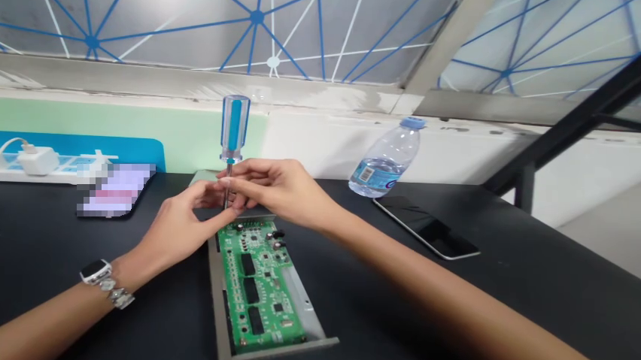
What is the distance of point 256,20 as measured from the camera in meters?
0.330

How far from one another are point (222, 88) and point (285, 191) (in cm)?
31.3

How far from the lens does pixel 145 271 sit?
0.641 ft

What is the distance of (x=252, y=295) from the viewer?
25.6cm

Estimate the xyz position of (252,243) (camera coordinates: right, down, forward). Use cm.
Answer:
(-8.9, 11.2, 31.6)

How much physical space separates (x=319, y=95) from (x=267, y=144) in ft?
0.537

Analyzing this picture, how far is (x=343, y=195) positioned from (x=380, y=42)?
375mm

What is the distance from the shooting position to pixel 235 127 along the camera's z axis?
0.191 metres

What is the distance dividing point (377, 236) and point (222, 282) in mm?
163

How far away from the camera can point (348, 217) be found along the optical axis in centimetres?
25.2

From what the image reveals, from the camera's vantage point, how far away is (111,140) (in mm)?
318

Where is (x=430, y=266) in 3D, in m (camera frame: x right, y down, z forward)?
(0.084, 0.094, 0.256)

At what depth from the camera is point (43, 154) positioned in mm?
243

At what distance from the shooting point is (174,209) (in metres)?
0.225

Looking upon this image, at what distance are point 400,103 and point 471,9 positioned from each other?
0.656 ft

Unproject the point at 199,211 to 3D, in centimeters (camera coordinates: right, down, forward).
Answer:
(-16.4, 6.1, 30.7)

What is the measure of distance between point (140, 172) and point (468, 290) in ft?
1.495

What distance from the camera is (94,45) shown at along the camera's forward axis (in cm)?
25.7
